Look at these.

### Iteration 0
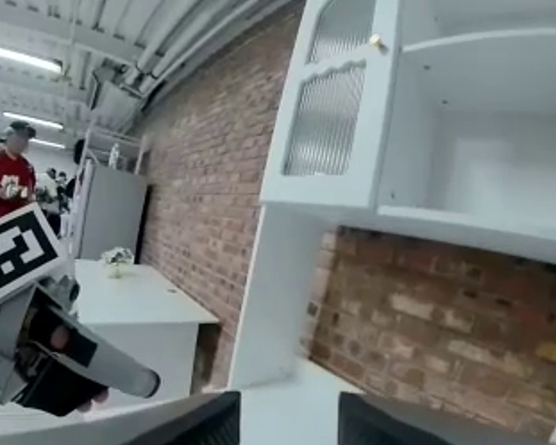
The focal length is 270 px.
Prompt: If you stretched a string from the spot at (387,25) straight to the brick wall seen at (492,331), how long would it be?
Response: 67.2 centimetres


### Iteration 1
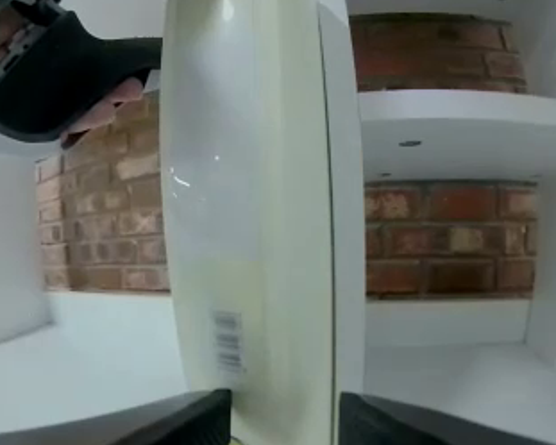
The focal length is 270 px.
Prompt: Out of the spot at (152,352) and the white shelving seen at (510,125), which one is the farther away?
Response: the spot at (152,352)

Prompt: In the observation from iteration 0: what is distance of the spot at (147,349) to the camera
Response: 99.8 centimetres

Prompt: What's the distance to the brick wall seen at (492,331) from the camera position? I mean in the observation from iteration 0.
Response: 47.1 centimetres

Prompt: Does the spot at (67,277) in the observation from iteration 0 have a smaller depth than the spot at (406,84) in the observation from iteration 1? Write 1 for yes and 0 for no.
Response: 1

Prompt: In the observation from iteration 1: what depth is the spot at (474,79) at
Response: 36.3 centimetres

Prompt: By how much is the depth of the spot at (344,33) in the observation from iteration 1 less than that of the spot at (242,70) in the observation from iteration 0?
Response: 145.0 centimetres

